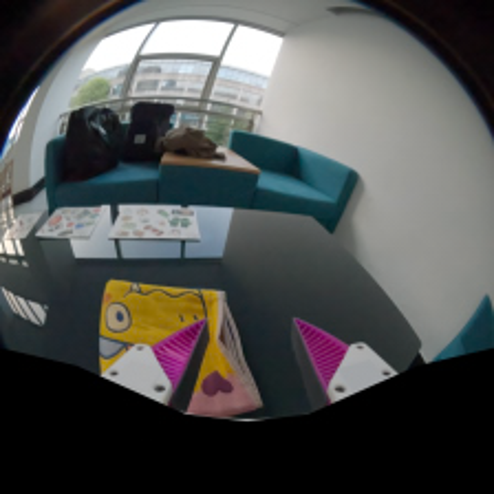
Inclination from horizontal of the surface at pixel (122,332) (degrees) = 5
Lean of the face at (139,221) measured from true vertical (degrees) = 90
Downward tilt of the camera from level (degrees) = 34
